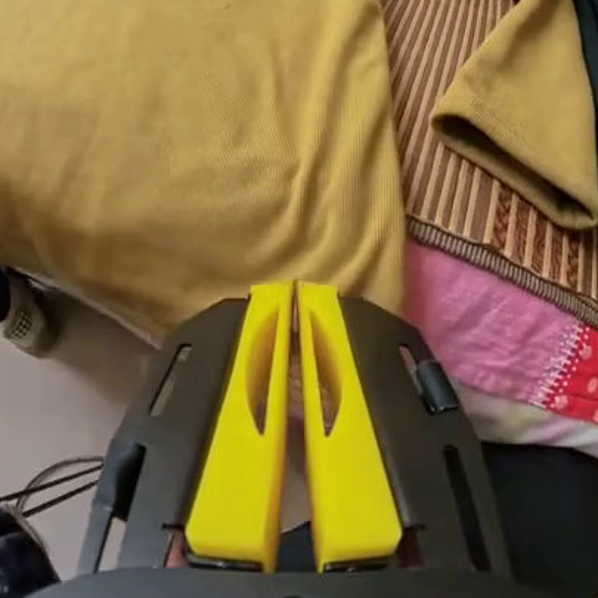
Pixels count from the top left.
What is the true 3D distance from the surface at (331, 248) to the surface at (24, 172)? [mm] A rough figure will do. 180 millimetres
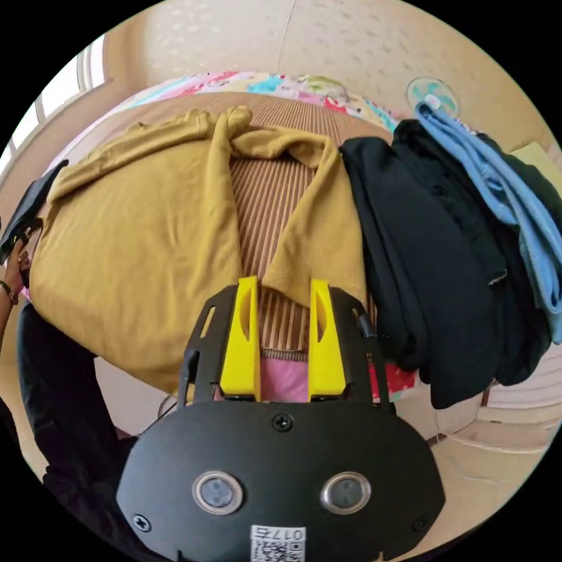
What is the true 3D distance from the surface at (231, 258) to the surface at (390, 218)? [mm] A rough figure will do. 165 millimetres
